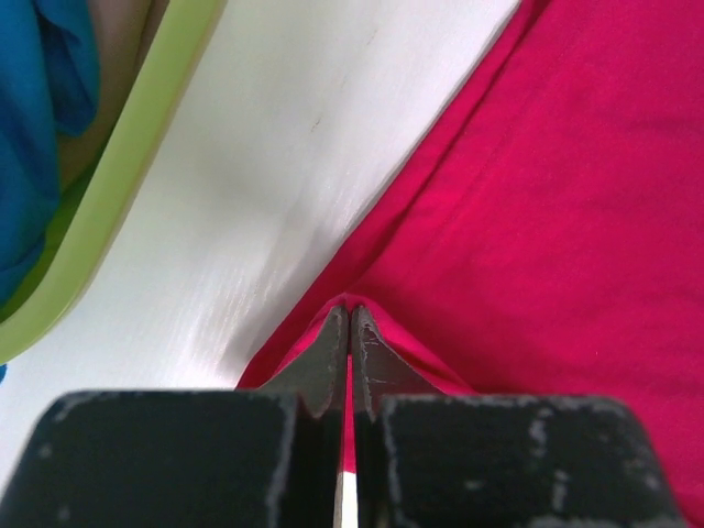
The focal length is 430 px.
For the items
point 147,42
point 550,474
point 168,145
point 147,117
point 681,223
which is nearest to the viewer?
point 550,474

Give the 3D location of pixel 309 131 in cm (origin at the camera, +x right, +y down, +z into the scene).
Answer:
(-1.9, -5.5, 17.4)

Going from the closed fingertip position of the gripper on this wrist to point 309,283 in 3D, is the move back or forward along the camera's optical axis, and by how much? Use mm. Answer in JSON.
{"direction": "forward", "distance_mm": 42}

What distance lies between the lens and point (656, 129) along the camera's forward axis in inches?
7.26

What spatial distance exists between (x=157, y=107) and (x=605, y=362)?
0.220 metres

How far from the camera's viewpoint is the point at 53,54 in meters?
0.125

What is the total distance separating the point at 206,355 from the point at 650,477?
0.191 metres

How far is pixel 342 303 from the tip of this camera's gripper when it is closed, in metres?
0.040

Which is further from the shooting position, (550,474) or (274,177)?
(274,177)

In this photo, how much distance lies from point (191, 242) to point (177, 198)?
0.75 inches

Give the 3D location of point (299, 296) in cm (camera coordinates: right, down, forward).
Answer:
(-2.5, 1.3, 19.3)

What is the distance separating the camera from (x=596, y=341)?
20.8 centimetres

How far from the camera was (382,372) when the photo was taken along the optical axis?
90 mm

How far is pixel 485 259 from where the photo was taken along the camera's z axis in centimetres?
19.4

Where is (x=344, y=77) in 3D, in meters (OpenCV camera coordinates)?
(-0.004, -0.075, 0.169)

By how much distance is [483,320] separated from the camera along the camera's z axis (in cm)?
20.2

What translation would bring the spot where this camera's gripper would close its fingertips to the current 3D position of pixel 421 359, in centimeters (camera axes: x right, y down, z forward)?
(3.2, 2.4, 4.4)

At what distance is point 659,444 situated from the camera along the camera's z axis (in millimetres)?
221

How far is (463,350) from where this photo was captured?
205 mm

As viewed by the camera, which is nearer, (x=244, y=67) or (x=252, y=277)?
(x=244, y=67)

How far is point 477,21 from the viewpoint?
0.550ft

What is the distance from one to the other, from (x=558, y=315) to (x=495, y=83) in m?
0.110

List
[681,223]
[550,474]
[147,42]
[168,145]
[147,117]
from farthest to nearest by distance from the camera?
[681,223] → [168,145] → [147,42] → [147,117] → [550,474]

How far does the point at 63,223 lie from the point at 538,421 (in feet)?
0.523

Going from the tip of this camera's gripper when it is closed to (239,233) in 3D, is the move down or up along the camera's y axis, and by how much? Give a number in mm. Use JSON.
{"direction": "up", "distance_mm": 32}

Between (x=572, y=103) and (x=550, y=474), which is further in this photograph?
(x=572, y=103)

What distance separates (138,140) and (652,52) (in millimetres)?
199
